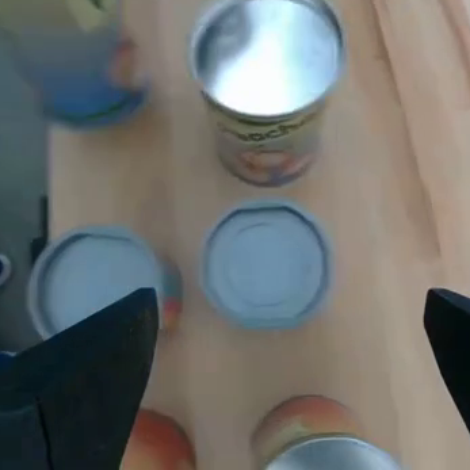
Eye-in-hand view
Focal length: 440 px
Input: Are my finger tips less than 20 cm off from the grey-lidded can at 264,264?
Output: yes
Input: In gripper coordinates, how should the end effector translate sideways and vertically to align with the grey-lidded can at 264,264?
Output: left: 0.6 cm, down: 3.5 cm
